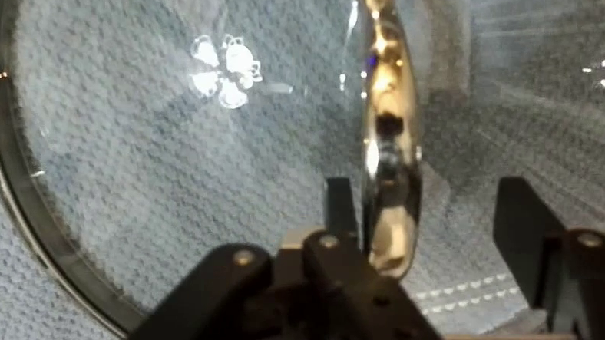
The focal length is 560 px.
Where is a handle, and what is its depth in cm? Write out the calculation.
Pixel: (394, 179)
Edge pixels: (365, 103), (416, 101)
Span in pixels = √((416 − 365)² + (103 − 101)²) = 51 px
True span ≈ 1.3 cm
Distance = focal length × true span ÷ span in pixels = 560 × 1.3 ÷ 51 = 14.3 cm
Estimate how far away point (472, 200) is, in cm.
22.4
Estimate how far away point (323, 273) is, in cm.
11.3
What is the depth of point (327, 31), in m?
0.194
